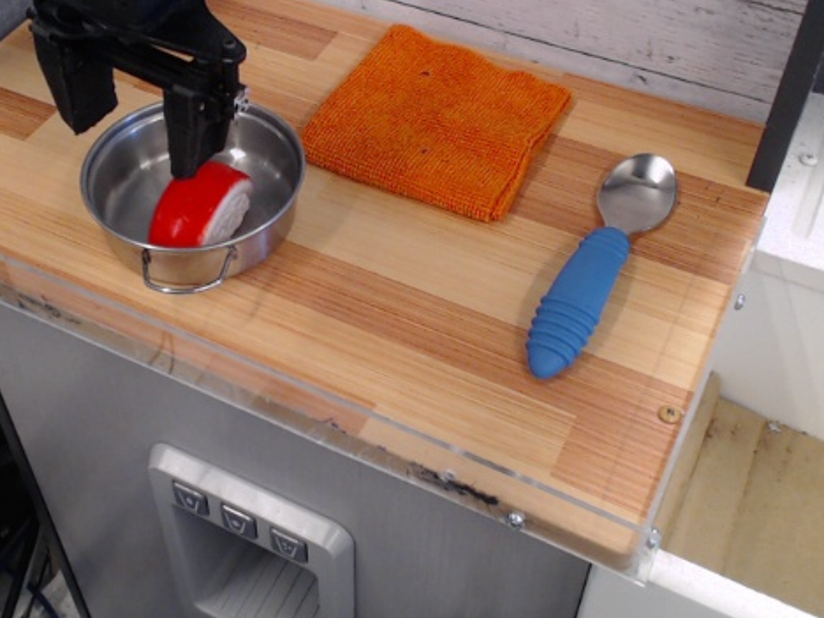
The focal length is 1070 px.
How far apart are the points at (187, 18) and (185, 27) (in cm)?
0.5
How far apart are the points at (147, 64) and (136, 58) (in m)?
0.005
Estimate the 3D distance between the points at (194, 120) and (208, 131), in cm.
3.0
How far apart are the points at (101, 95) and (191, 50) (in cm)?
8.4
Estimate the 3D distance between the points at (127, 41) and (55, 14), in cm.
3.1
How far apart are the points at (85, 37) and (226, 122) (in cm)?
6.3
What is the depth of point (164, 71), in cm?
40.3
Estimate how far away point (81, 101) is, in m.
0.442
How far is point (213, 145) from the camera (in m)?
0.436
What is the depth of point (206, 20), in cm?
39.5
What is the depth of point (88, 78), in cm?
44.0
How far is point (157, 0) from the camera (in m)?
0.389
